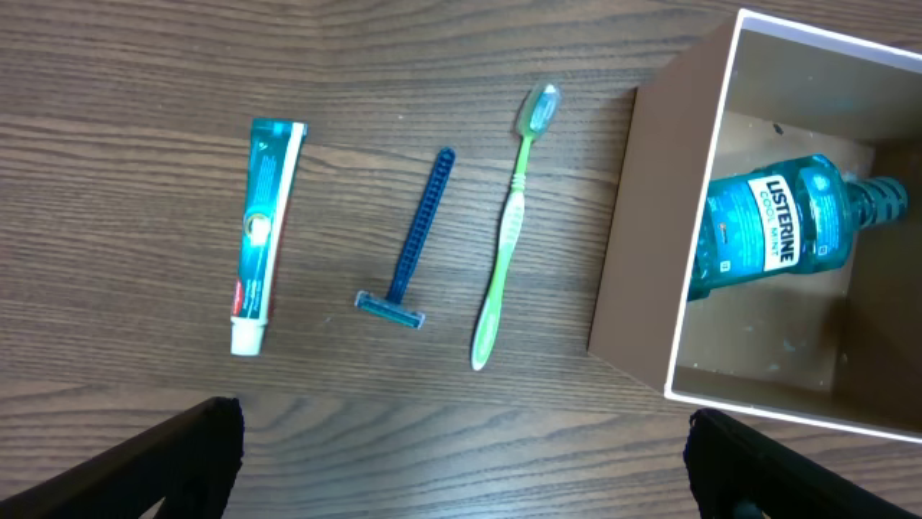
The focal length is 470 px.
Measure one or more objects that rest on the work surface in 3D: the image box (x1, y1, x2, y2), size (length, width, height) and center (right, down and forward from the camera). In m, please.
- toothpaste tube: [230, 118, 307, 356], [0.142, 0.030, 0.022], [-0.122, -0.015, 0.283] m
- green toothbrush: [471, 84, 562, 371], [0.183, 0.021, 0.020], [0.032, -0.020, 0.299] m

